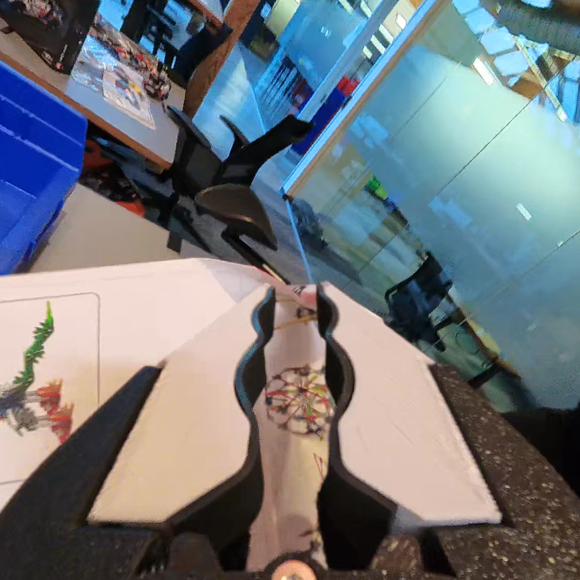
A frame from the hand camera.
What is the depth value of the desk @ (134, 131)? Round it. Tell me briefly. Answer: Close to 1.5 metres.
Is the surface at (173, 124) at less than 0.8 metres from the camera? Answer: nope
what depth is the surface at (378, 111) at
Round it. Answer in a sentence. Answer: I'd estimate 3.8 metres.
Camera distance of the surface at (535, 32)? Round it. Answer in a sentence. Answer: It's roughly 3.5 metres from the lens.
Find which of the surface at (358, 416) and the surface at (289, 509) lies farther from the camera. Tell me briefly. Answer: Farther: the surface at (289, 509)
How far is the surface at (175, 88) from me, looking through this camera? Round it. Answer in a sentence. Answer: I'd estimate 2.3 metres.
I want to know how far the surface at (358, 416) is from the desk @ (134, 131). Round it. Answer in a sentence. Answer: The distance is about 1.6 metres.
